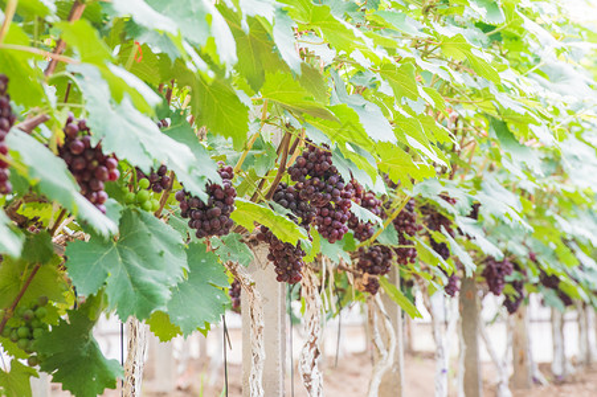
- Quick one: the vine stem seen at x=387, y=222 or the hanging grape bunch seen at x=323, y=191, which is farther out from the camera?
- the vine stem
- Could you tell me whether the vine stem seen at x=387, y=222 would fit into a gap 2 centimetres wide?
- yep
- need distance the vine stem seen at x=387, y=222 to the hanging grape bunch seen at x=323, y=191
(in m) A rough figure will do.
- 0.52 metres
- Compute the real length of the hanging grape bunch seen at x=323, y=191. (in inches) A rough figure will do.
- 7 inches
